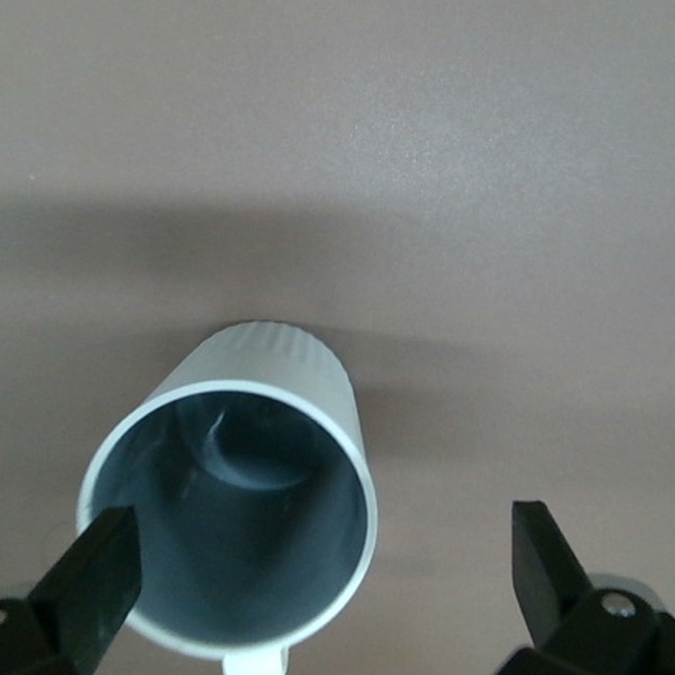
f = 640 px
do i go right to grab the cup at pixel (241,503)? True or false?
False
By how much should the gripper move forward to bring its tips level with the cup at pixel (241,503)?
8.1 centimetres
